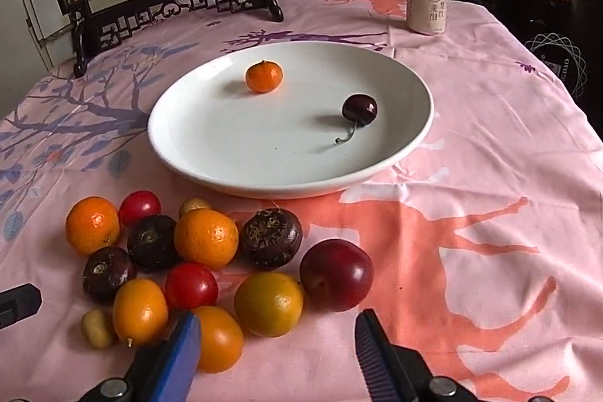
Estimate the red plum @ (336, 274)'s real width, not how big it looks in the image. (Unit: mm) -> roughly 41 millimetres
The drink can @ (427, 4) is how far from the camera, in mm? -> roughly 430 millimetres
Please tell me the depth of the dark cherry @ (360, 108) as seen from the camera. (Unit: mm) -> roughly 293 millimetres
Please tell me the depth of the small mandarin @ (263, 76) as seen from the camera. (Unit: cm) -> roughly 34.2 centimetres
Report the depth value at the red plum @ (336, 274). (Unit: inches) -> roughly 7.2 inches
